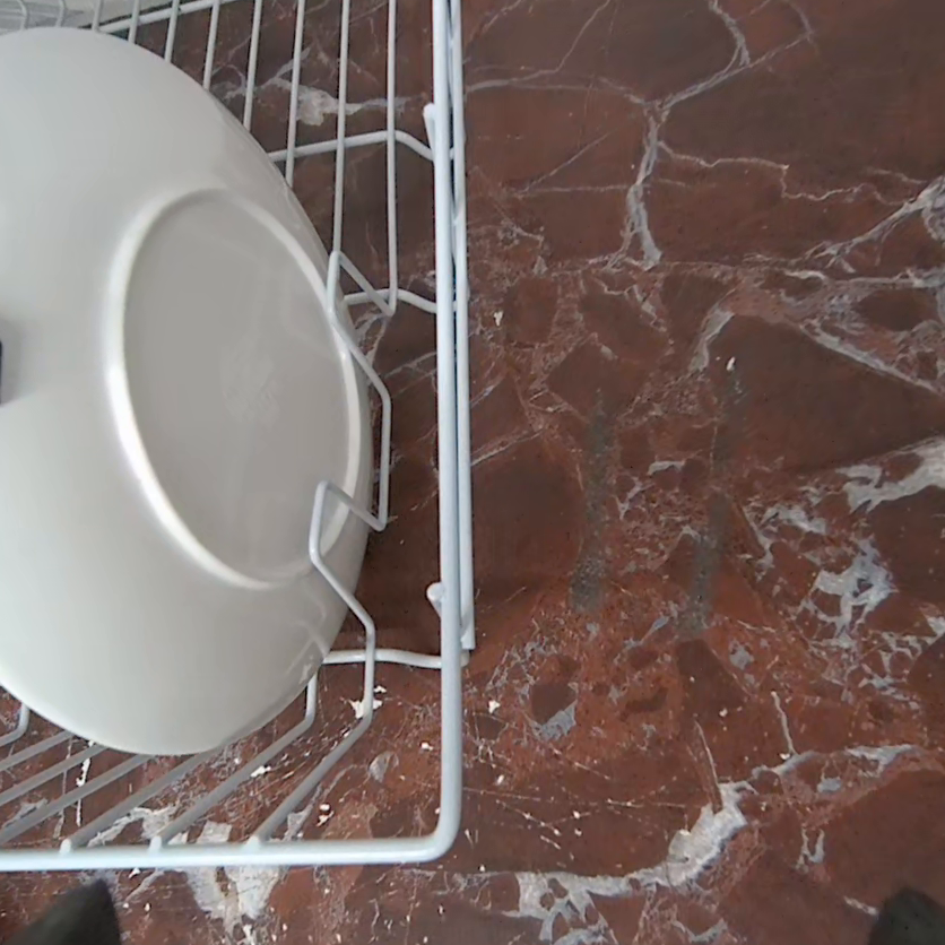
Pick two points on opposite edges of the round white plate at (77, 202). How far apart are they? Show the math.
True span ≈ 18.3 cm
Edge pixels: (84, 31), (143, 751)
Apparent span = √((143 − 84)² + (751 − 31)²) = 722 px
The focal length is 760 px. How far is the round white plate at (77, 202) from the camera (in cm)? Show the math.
Distance from the camera = focal length × true span / apparent span = 760 × 18.3 / 722 = 19.3 cm
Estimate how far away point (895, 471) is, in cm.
28.6
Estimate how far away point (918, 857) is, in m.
0.248
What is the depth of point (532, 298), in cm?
34.4
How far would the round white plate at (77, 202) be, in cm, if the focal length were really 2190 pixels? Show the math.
Distance from the camera = focal length × true span / apparent span = 2190 × 18.3 / 722 = 55.5 cm
